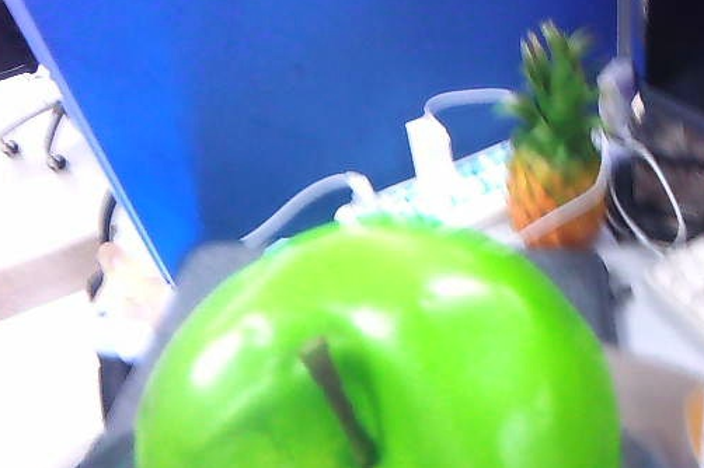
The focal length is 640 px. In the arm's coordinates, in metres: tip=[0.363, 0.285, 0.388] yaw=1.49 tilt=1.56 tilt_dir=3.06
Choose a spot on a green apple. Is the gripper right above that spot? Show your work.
Green apple: pixel (380, 400)
Where the gripper would land: (377, 440)
Offset right in the picture: about 0.004 m
Offset up in the picture: about -0.007 m (measured in the arm's xy plane; from this camera angle, the point appears above the landing spot)
Picture right, in the arm's axes = (cos(yaw), sin(yaw)) = (cos(1.49), sin(1.49)) = (0.081, 0.997)
Picture up, in the arm's axes = (-sin(yaw), cos(yaw)) = (-0.997, 0.081)
Move = offset right * picture right + offset up * picture up = 0.004 * (0.081, 0.997) + (-0.007) * (-0.997, 0.081) = (0.007, 0.003) m
Target = tip + move = (0.363, 0.285) + (0.007, 0.003) = (0.370, 0.288) m
Distance to move = sqrt(0.007^2 + 0.003^2) = 0.008 m
Lined up (within 0.02 m)? 0.008 < 0.02, so yes
